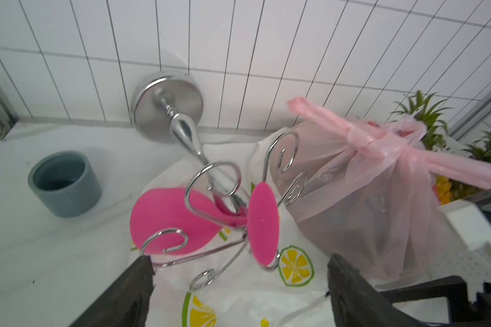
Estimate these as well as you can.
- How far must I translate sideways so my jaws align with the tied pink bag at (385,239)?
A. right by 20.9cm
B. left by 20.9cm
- A
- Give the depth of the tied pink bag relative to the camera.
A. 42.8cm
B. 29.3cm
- B
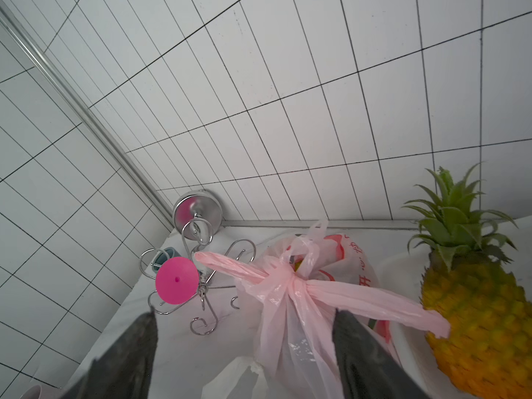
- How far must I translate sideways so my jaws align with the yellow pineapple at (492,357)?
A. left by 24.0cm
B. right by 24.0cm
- B
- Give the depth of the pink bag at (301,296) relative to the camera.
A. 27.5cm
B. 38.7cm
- A
